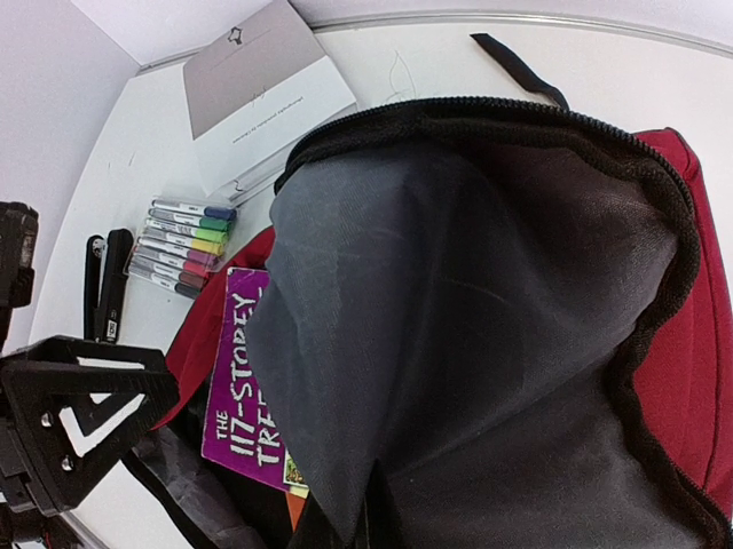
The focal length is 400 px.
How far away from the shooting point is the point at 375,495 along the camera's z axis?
0.074 meters

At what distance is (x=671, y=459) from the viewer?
16.7cm

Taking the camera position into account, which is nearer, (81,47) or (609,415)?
(609,415)

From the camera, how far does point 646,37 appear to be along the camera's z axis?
0.996 feet

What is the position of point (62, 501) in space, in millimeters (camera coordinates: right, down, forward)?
(-124, 95, 114)

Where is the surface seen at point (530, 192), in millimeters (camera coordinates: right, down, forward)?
(74, -35, 155)

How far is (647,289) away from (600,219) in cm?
4.6

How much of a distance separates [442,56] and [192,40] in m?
0.447

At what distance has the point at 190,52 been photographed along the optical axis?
57.1cm

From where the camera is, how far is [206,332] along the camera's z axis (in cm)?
26.8

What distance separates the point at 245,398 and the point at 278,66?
0.348 meters

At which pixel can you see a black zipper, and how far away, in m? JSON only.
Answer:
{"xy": [684, 235], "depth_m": 0.137}

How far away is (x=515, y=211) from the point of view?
0.163 m

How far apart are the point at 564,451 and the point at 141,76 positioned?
0.796 meters

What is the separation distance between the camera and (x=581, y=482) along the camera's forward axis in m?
0.175

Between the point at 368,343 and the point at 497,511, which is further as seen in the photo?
the point at 497,511

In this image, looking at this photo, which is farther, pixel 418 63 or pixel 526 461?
pixel 418 63

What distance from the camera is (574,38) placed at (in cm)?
32.9
